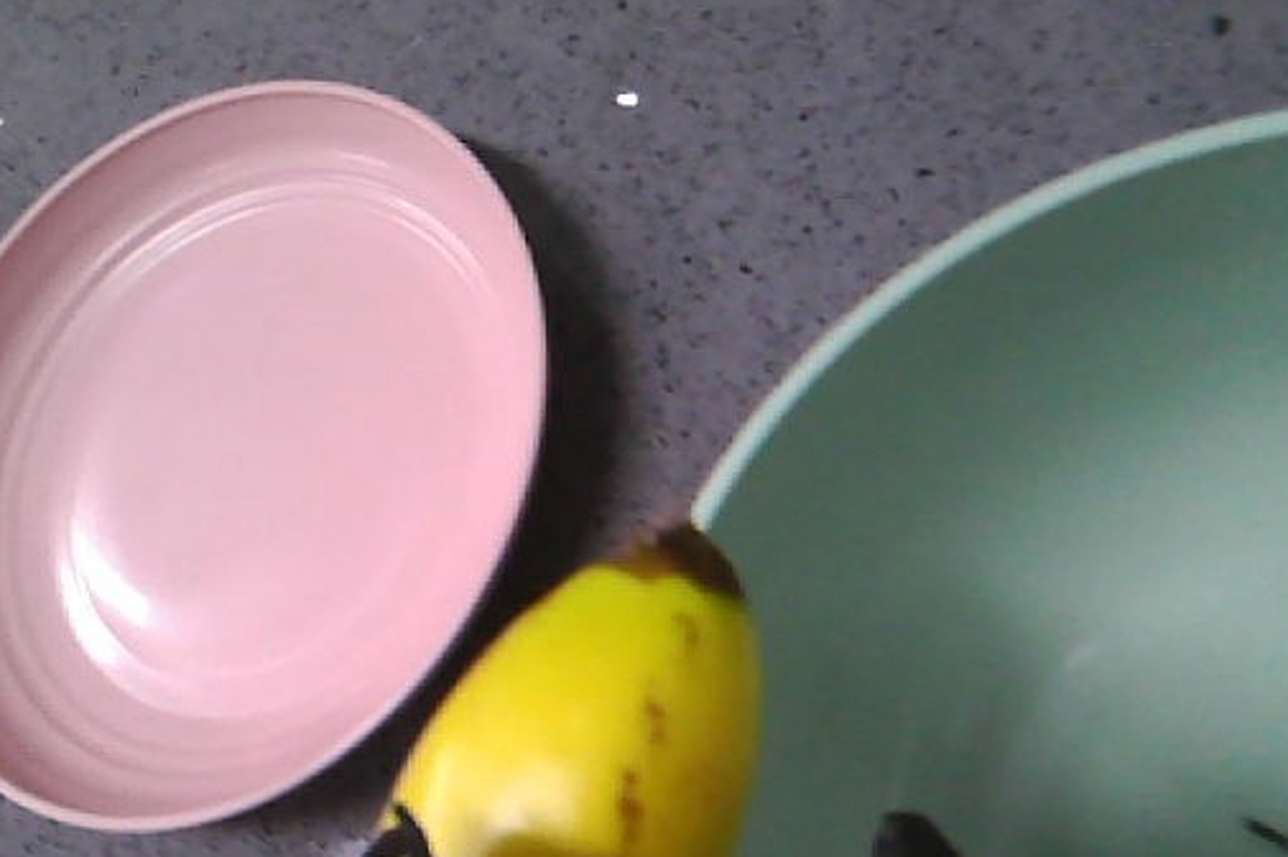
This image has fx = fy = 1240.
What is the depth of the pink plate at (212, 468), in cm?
30.3
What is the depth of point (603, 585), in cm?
13.5
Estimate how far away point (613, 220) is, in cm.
31.8
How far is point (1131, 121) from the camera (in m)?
0.28
